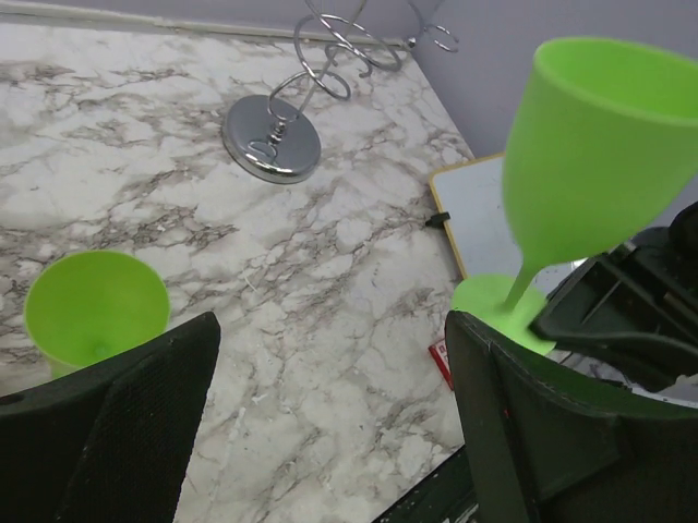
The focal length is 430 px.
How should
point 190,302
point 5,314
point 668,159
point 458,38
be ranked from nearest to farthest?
1. point 668,159
2. point 5,314
3. point 190,302
4. point 458,38

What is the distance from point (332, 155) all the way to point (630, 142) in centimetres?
55.3

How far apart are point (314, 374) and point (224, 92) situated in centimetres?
42.6

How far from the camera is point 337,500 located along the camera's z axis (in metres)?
0.459

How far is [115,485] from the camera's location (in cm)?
8.2

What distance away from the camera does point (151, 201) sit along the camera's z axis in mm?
498

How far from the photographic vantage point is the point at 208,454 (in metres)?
0.417

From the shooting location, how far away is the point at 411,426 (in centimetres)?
54.3

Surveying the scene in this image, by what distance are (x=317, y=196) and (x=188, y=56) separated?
280 millimetres

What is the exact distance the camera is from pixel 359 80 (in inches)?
31.43

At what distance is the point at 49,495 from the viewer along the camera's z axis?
0.065m

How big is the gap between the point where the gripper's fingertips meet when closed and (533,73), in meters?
0.133

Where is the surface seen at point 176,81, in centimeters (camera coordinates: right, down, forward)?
(-24.5, -25.8, 58.8)

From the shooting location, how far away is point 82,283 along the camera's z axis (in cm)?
30.6

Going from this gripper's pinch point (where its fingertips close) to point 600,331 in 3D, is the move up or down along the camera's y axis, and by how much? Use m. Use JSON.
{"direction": "down", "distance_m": 0.024}

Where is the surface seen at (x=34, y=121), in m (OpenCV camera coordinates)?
(-0.354, -0.162, 0.470)

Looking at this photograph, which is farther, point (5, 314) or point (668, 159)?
point (5, 314)

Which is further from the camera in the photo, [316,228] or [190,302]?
[316,228]

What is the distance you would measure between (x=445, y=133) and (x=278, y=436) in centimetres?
66.7

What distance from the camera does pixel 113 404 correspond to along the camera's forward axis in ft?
0.267

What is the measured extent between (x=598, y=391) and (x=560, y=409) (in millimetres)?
14

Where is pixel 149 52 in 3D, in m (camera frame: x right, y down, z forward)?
(-0.282, -0.298, 0.587)

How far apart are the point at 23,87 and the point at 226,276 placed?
1.020ft

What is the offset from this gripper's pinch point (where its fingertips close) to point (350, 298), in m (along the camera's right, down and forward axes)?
(0.004, 0.023, 0.430)

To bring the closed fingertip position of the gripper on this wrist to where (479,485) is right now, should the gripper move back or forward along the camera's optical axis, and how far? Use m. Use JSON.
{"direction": "back", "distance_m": 0.036}

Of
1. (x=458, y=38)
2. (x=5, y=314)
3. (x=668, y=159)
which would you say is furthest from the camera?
(x=458, y=38)

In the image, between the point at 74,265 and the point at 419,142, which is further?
the point at 419,142
